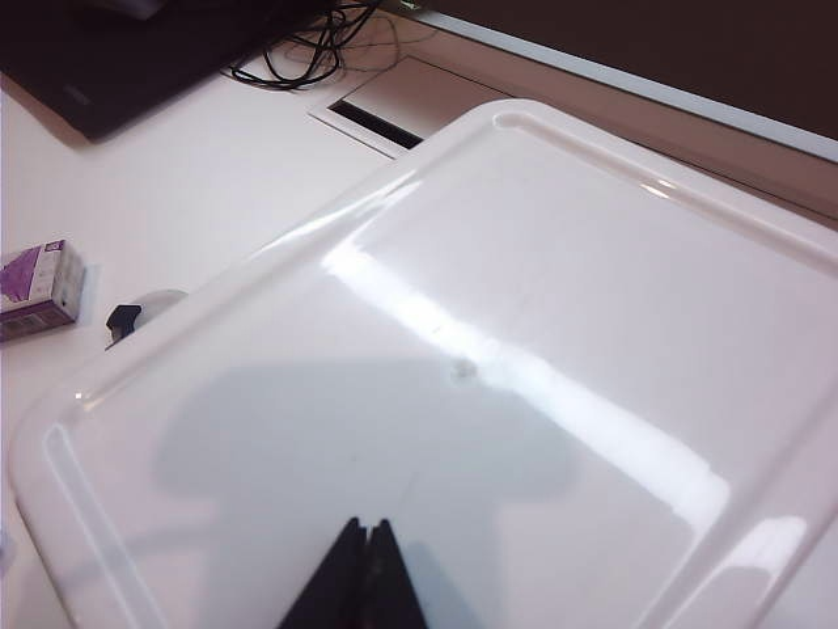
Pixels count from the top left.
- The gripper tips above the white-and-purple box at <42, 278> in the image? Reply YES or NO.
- NO.
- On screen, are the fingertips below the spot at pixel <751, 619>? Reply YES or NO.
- NO.
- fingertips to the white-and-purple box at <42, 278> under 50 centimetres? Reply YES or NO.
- YES.
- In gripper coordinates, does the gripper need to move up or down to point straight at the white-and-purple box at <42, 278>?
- Down.
